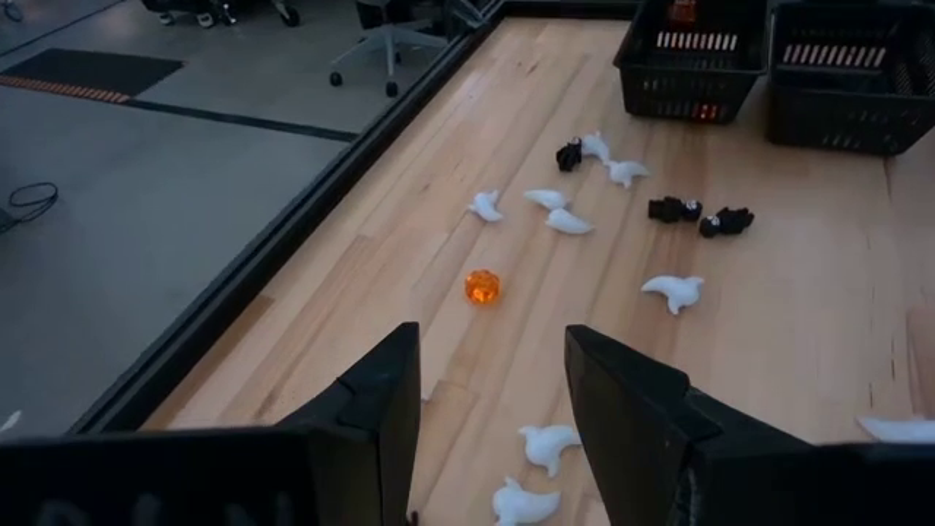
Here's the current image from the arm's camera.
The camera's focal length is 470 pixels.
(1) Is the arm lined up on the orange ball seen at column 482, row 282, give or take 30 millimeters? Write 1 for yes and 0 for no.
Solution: 0
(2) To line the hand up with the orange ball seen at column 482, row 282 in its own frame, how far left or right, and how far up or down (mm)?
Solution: It's 3 millimeters to the left and 58 millimeters down.
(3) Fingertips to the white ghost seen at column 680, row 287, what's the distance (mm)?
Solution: 210 millimeters away.
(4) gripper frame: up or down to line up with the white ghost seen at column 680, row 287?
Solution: Shift down.
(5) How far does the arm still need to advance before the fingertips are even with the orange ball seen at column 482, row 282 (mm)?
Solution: 186 millimeters or so.
